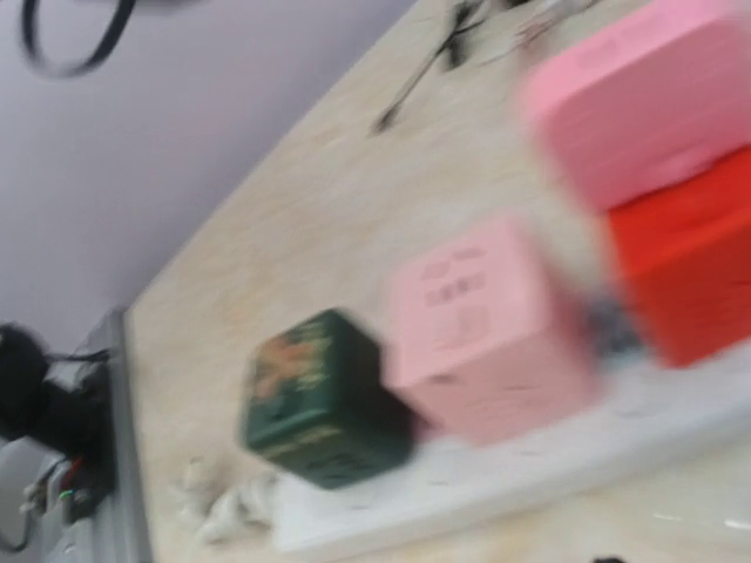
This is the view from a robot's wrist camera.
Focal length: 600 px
Input: Do you know how wide the green cube at (317,399) is?
A: 0.06 m
B: 0.01 m
C: 0.02 m
D: 0.04 m
Output: A
Input: Can you estimate how far the strip at (469,494) is from the light pink cube at (487,329)?
A: 0.08 m
B: 0.06 m
C: 0.04 m
Output: A
Input: Not the pixel distance, the real one: how far is the red cube at (688,253) from the green cube at (317,399)?
A: 0.08 m
B: 0.25 m
C: 0.14 m
D: 0.43 m
Output: C
